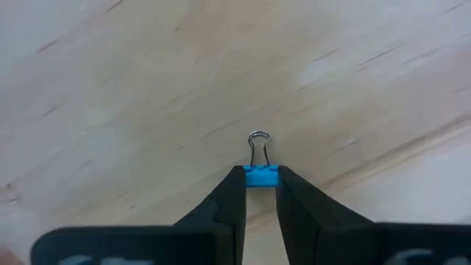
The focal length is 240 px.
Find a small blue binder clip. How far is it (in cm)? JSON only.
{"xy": [260, 176], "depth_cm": 10.1}
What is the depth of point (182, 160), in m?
0.108
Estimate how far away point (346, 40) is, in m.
0.088
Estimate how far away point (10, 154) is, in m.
0.107
